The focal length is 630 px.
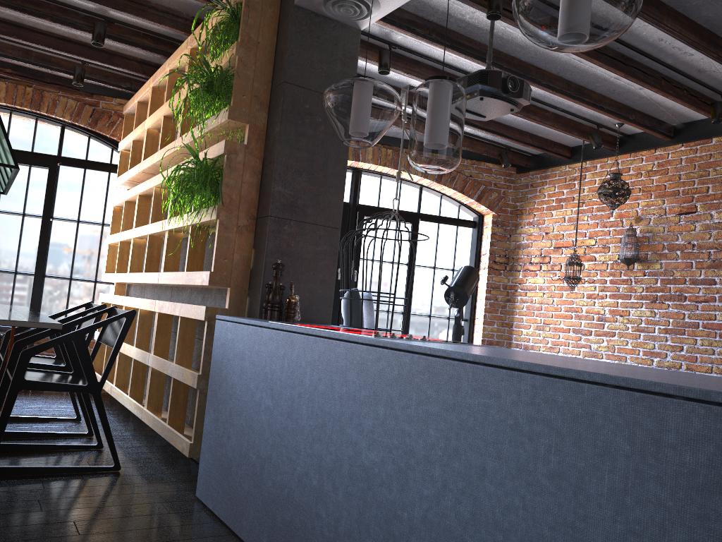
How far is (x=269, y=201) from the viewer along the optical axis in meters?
3.06

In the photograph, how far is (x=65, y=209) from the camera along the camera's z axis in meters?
39.5

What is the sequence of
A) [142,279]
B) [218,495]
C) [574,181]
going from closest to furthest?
1. [218,495]
2. [142,279]
3. [574,181]

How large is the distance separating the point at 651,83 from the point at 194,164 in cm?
301

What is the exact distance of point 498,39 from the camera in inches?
156

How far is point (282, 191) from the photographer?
308 centimetres

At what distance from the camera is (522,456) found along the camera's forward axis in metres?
1.28

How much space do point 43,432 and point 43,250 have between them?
237cm

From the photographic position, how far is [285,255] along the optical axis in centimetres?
309

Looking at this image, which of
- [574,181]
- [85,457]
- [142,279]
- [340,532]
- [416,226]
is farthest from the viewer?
[416,226]

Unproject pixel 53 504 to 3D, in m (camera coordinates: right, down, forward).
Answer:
(-1.27, 0.95, 2.59)

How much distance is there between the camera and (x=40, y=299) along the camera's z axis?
218 inches

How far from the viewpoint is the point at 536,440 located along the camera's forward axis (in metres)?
1.25

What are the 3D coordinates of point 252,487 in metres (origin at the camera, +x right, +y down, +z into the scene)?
(-0.41, 0.80, 2.35)

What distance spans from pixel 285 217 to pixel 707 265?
3530 mm

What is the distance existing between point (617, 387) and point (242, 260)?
228cm

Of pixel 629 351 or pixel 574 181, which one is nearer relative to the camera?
pixel 629 351

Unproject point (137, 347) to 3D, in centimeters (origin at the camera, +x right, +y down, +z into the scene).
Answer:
(-150, 49, 420)

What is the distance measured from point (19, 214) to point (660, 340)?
18.3 ft

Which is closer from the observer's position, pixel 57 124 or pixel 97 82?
pixel 97 82

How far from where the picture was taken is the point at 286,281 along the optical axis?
122 inches

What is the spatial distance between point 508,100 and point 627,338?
280cm

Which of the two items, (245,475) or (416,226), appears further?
(416,226)
